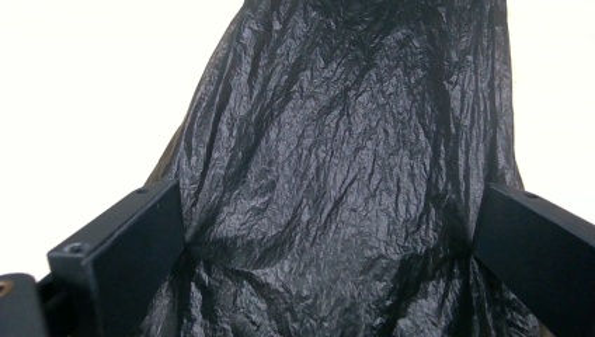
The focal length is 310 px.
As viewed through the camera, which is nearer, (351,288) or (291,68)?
(351,288)

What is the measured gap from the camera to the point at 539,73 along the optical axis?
12.9cm

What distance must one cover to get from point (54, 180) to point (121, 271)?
0.074 meters

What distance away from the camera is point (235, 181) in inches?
3.73

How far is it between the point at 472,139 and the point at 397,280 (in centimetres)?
5.1

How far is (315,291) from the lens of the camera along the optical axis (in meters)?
0.082

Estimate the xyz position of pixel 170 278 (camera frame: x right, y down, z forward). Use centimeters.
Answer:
(-3.5, 3.0, 8.3)

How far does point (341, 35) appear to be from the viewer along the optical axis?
12.4cm

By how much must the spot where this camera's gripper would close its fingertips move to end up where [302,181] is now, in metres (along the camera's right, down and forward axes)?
(-0.007, -0.002, -0.018)

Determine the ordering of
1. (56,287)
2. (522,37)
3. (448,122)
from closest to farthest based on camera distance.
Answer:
(56,287) → (448,122) → (522,37)

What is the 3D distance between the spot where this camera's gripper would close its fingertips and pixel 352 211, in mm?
24

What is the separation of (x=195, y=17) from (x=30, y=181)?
0.327ft

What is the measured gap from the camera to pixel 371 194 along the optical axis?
9.2 cm

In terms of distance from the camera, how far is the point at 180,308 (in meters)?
0.080

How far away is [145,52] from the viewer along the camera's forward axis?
0.452ft

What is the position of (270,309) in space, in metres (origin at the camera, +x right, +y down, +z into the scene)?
(-0.007, 0.037, 0.080)

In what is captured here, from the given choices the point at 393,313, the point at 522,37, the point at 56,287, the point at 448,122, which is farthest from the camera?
the point at 522,37

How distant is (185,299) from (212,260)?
1.2 centimetres

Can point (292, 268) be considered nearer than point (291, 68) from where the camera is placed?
Yes

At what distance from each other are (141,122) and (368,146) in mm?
88

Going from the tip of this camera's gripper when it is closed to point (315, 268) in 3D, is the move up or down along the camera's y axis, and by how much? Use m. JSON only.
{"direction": "down", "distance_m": 0.021}

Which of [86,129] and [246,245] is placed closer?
[246,245]

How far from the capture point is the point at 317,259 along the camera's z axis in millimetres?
85

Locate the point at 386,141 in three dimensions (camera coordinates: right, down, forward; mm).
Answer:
(29, -9, 99)

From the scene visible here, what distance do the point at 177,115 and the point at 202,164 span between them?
0.033m

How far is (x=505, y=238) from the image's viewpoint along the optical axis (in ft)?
0.242

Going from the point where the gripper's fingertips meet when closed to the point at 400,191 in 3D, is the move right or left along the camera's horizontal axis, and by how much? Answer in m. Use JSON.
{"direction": "right", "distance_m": 0.022}
